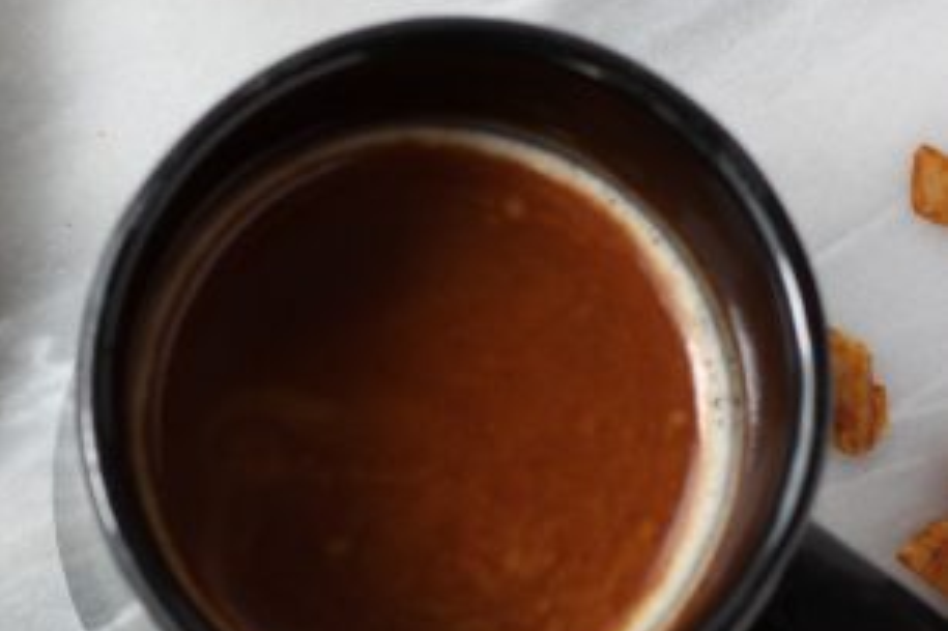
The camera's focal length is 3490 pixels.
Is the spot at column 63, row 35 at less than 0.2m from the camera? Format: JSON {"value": false}
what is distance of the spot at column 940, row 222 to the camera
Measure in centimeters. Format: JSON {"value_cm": 38.6}
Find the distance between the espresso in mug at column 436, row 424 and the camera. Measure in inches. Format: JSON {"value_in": 13.4}
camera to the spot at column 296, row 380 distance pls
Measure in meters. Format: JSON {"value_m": 0.343}
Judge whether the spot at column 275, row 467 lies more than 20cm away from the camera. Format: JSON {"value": true}
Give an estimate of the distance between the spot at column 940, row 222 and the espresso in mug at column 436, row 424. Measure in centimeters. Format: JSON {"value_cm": 8.0}
